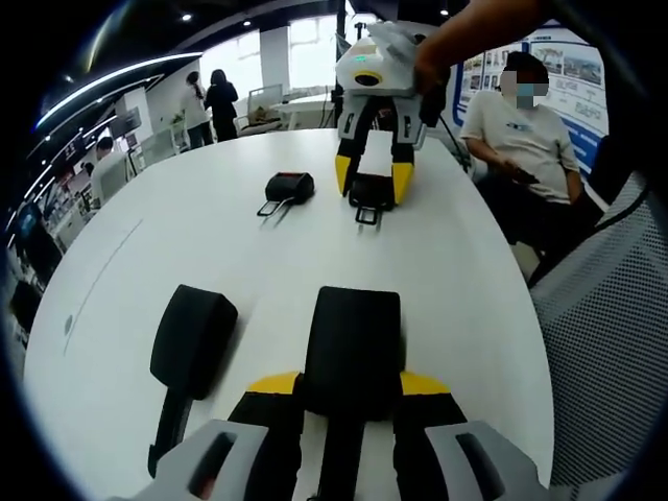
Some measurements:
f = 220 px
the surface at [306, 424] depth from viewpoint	10.4 cm
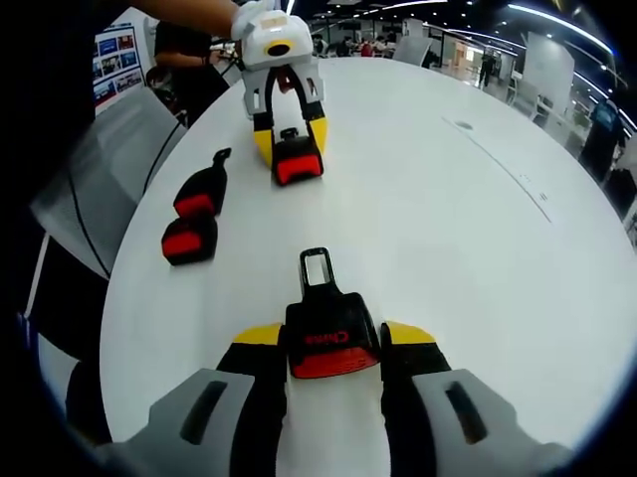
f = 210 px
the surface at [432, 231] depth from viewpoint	16.4 cm
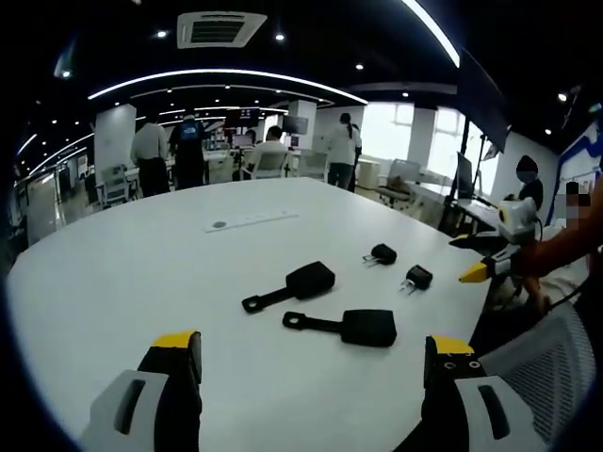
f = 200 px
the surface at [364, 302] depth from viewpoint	31.9 cm
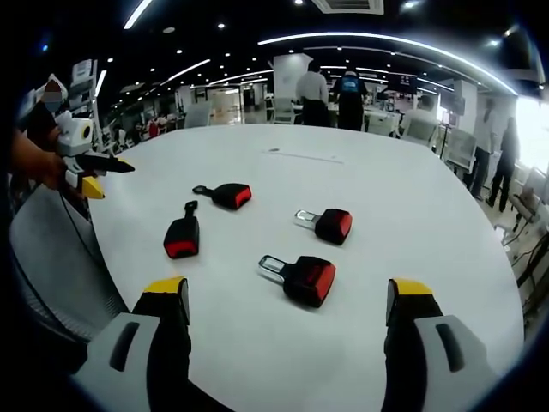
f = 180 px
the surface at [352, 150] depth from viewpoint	65.7 cm
